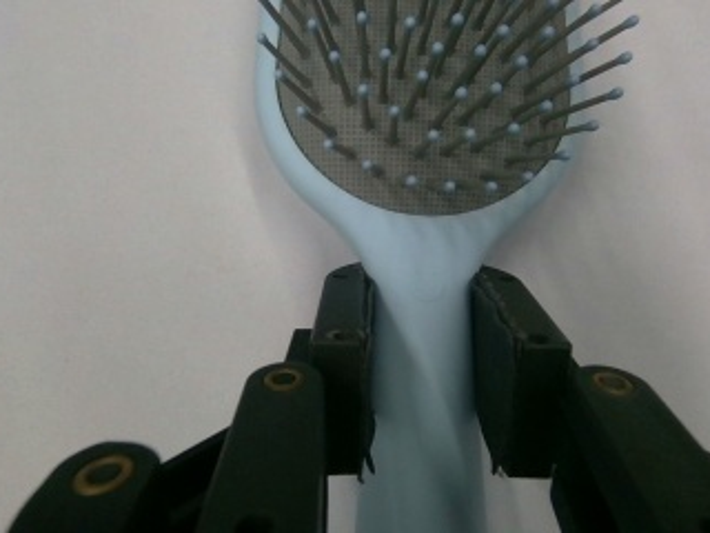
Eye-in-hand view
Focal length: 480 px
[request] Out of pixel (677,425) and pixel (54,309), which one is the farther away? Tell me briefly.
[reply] For pixel (677,425) versus pixel (54,309), the deeper object is pixel (54,309).
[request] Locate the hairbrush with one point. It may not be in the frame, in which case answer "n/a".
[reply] (431,167)
